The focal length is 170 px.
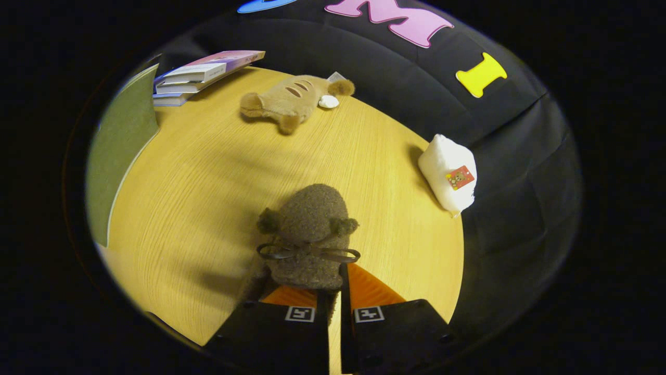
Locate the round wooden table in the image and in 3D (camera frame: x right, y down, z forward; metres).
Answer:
[208, 172], at (-0.164, -0.032, 0.171)

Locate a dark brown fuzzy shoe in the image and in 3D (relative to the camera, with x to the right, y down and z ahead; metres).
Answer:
(310, 229), at (-0.021, 0.032, 0.130)

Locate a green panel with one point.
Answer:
(119, 146)

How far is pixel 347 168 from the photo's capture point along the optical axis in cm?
26.7

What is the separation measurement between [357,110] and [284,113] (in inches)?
9.01

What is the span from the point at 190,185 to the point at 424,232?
37.3 centimetres

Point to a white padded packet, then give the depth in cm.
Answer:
[448,172], 28.0 cm

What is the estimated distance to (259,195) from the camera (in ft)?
0.617

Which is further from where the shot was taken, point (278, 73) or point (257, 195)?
point (278, 73)

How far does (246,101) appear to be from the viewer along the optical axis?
0.649 ft

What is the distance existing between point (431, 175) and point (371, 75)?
418 mm

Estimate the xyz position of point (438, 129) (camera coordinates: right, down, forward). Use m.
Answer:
(0.417, -0.306, 0.569)

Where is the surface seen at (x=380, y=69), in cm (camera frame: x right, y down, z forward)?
(13.8, -45.8, 38.9)

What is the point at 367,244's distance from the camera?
0.708 ft

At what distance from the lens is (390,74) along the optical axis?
40.2cm

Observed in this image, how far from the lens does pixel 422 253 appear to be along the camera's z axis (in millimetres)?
250

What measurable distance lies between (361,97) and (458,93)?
1.228 feet

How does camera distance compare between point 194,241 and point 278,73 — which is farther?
point 278,73

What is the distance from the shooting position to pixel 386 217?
0.252m

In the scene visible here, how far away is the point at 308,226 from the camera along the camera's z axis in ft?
0.432

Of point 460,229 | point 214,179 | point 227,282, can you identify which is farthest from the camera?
point 460,229
